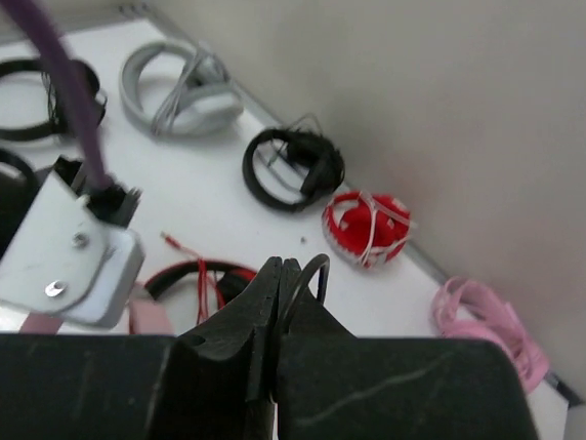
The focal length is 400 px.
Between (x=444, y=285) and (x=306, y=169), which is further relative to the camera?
(x=306, y=169)

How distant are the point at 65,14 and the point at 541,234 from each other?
3.103ft

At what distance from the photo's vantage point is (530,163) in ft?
1.873

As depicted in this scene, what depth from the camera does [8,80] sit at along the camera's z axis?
0.617 meters

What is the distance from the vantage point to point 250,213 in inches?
25.84

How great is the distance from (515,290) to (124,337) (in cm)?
77.4

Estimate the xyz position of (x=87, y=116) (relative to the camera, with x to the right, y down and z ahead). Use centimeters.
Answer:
(-6.3, -3.2, 12.3)

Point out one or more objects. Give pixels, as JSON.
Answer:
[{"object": "black cable", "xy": [307, 271]}]

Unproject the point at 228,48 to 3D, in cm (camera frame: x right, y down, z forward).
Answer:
(-13.1, -35.1, 82.0)

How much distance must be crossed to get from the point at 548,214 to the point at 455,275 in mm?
210

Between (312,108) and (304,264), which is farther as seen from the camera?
(312,108)

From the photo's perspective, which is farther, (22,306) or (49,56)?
(22,306)

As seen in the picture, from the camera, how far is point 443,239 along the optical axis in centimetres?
72.7

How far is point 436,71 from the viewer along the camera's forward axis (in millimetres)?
589

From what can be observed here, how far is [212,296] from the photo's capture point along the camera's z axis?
549mm

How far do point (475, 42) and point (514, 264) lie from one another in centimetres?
36.0

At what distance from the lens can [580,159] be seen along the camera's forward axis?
1.735 feet

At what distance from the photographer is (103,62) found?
72.1 centimetres
